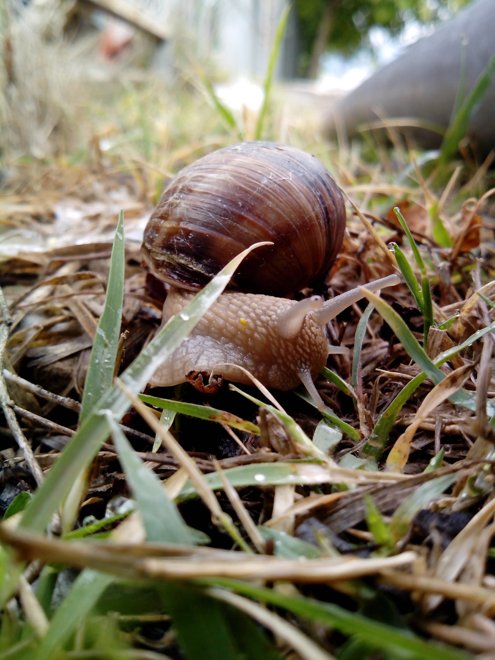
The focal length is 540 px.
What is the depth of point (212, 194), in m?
0.092
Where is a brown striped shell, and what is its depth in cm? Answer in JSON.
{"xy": [245, 219], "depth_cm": 9.1}
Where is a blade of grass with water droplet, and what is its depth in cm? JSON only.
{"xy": [118, 402], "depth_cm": 6.3}
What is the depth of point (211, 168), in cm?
9.5
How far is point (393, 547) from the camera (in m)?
0.057
